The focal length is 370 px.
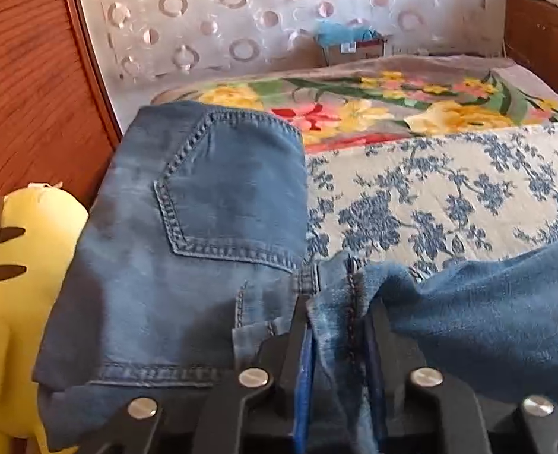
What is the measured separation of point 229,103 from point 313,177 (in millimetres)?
875

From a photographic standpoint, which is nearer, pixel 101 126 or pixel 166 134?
pixel 166 134

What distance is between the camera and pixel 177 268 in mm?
209

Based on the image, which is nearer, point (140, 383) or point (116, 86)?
point (140, 383)

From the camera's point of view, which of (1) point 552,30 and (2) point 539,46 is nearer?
(1) point 552,30

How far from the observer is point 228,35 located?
1.742 metres

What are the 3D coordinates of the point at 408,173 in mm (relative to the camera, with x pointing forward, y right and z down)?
(317, 118, -49)

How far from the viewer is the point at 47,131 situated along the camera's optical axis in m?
0.746

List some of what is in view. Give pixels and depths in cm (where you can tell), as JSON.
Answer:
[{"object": "back pocket", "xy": [235, 180], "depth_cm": 26.2}, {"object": "yellow plush toy", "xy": [15, 293]}]

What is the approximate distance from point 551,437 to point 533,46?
86.52 inches

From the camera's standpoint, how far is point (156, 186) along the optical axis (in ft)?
0.859

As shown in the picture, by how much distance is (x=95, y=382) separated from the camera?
14.5cm

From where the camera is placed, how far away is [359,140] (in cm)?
87.8

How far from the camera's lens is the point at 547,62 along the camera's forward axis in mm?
1386

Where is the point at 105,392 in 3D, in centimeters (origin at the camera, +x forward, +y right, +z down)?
(14.4, -8.4, 7.6)

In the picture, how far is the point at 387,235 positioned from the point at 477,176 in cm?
11.6

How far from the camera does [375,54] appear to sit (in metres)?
1.618

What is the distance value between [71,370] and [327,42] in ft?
6.157
